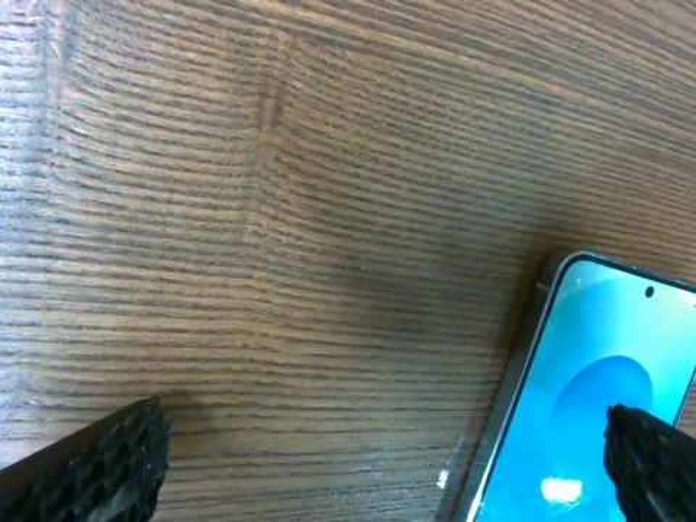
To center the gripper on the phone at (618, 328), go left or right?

Right

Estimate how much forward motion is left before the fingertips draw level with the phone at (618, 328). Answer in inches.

About 1.7 inches

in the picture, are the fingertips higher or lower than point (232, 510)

Higher

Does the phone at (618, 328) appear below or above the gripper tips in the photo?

Above

